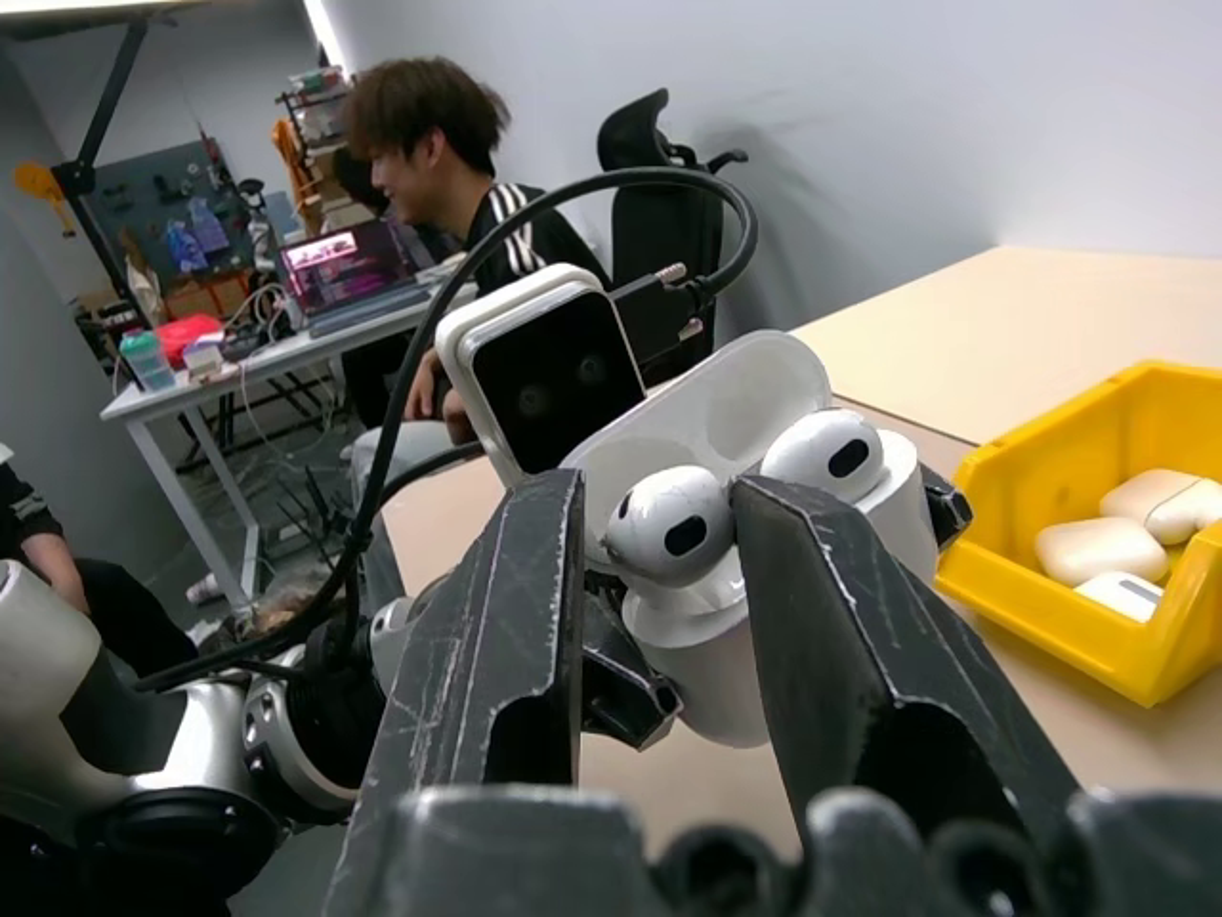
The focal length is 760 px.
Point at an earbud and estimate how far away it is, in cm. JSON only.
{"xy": [829, 449], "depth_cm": 12.8}
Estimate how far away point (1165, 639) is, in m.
0.27
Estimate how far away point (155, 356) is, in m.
1.76
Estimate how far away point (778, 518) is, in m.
0.08
